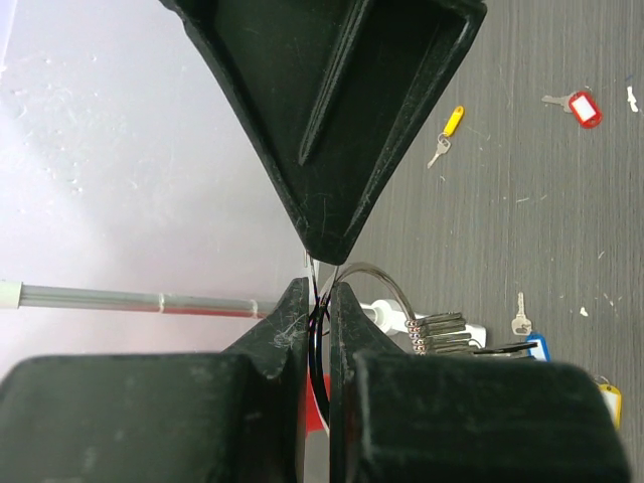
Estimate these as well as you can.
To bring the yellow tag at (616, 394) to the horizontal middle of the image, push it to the left.
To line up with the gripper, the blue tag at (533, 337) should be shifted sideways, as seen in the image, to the left.
